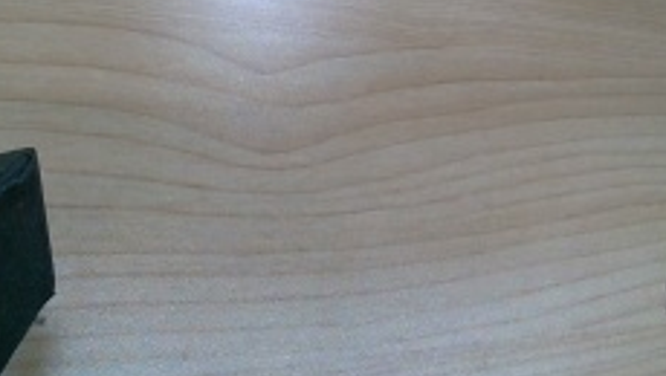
Q: How far from the surface at (207,15) is the surface at (441,36)? [inches] Tell me briefly.
A: Around 2.7 in, point to point.
Q: Does the camera see the surface at (441,36) from a shorter distance than the surface at (441,209)?
A: No.
Q: So how far away from us is the surface at (256,273) in this picture? [inches] Tell me briefly.
A: 4.8 in, roughly.
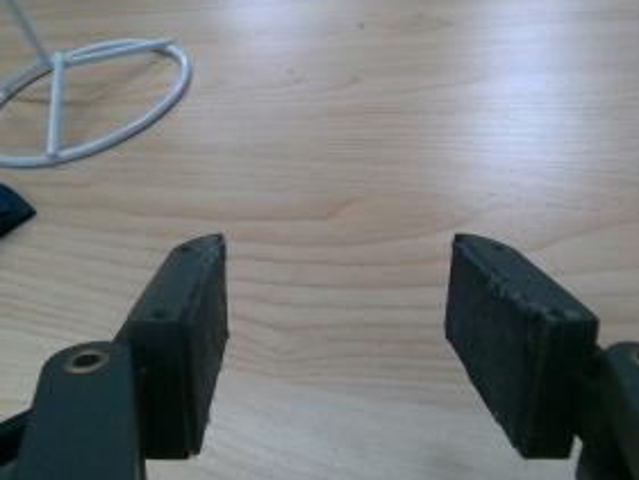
Q: How far from the surface at (239,51) is the surface at (551,221)? [inches] Tell me briefly.
A: Around 8.8 in, point to point.
Q: Does the camera see the surface at (239,51) from a shorter distance than the surface at (314,415)?
A: No.
Q: So how far away from us is the surface at (258,387) in this picture? [inches] Tell me briefly.
A: 6.1 in, roughly.
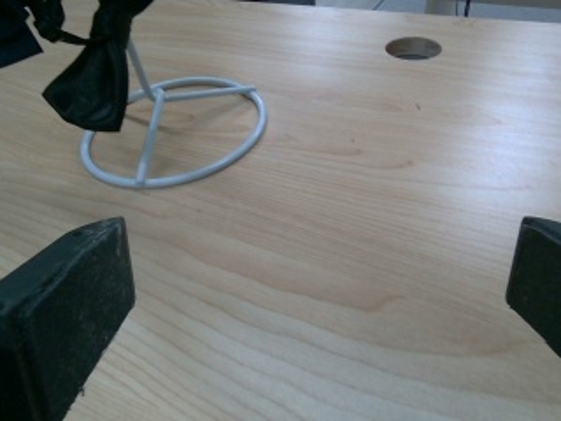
Q: How far from the surface at (181,172) is the surface at (255,99)? [inches] Tell me briefly.
A: Around 3.6 in, point to point.
Q: Does the camera see the surface at (518,137) from a shorter distance than the surface at (390,35)?
A: Yes.
Q: So how far away from us is the surface at (202,314) in this picture? [inches] Tell me briefly.
A: 7.0 in, roughly.
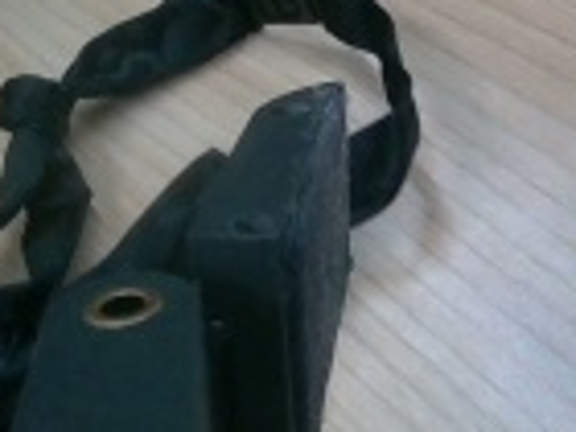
Q: How far from the surface at (273,335) is the surface at (499,294)? [inches] Tell me briefly.
A: Around 3.2 in, point to point.
Q: Does the camera see the surface at (454,228) from a shorter distance than the surface at (273,335)?
A: No.
Q: So how far away from us is the surface at (499,294) in this picture? [inches] Tell me briefly.
A: 5.8 in, roughly.
